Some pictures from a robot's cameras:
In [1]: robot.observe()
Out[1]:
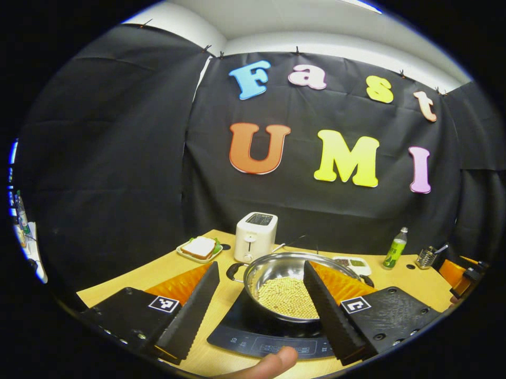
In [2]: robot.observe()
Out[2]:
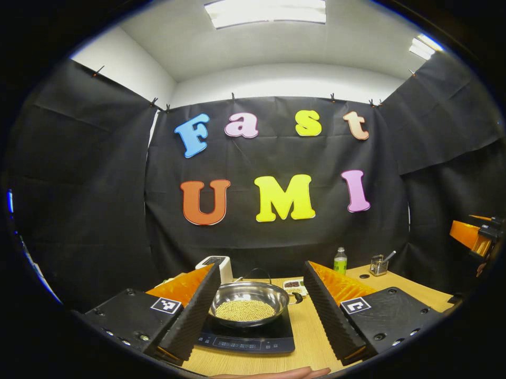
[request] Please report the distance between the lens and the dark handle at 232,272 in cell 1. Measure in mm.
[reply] About 449 millimeters.
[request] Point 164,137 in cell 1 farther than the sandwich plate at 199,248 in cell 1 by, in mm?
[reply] About 208 millimeters.
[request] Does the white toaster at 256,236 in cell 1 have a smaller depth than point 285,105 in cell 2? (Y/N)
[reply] Y.
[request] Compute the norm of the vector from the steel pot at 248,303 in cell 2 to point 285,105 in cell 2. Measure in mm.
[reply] About 1259 millimeters.
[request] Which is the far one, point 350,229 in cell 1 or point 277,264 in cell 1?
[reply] Point 350,229 in cell 1.
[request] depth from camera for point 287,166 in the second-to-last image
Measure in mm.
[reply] About 786 millimeters.
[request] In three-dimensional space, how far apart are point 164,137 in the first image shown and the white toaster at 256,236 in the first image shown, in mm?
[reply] About 686 millimeters.
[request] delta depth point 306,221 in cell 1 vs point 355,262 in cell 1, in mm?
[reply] About 264 millimeters.
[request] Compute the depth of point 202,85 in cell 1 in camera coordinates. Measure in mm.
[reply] About 824 millimeters.
